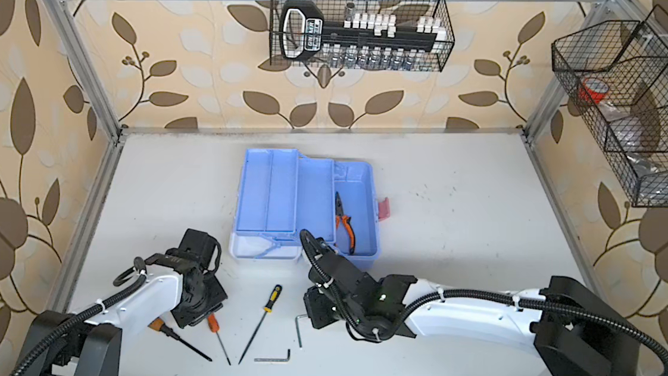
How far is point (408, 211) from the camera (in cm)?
107.9
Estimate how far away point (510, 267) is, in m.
0.96
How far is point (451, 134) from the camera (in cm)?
123.4
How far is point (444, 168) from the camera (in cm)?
115.1
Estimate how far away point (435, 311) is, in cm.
56.1
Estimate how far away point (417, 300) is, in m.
0.57
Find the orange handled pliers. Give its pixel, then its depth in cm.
(340, 218), 103.2 cm
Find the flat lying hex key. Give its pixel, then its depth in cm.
(287, 359), 84.2 cm
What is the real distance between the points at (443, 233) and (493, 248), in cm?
11.2
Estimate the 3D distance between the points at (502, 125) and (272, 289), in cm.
81.7
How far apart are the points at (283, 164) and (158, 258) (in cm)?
40.9
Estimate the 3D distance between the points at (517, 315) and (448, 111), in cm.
81.5
